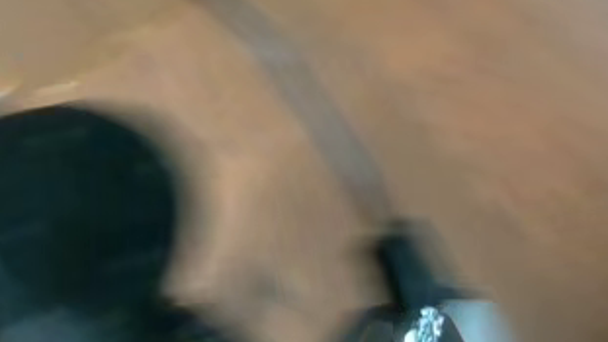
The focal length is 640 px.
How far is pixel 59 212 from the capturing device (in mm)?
159

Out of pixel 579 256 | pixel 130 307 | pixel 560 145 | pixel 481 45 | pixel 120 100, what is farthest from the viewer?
pixel 120 100

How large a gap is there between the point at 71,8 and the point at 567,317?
75.6 centimetres

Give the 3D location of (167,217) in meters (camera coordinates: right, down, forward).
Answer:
(-0.034, 0.012, 0.167)

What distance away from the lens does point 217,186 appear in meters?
0.695

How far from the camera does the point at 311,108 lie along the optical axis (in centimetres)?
69.6

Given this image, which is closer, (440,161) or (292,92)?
(440,161)

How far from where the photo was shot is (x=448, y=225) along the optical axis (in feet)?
1.762

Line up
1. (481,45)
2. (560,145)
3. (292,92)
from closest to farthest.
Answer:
(560,145)
(481,45)
(292,92)

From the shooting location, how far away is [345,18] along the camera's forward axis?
0.761 metres

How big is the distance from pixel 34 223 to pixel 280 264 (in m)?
0.450

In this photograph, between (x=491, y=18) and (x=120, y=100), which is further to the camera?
(x=120, y=100)

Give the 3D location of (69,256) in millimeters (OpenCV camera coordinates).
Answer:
(-53, 20, 155)

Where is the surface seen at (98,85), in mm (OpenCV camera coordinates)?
(-278, -120, 918)

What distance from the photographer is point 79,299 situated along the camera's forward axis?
15.2 cm

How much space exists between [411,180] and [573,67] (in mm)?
188

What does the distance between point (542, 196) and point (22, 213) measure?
442 millimetres

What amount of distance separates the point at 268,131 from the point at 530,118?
285mm

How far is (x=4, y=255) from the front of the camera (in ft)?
0.497

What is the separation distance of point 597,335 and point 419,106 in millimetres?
284

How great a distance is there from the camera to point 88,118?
6.82 inches

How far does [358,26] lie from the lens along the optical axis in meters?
0.742

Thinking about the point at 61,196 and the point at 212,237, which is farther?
the point at 212,237
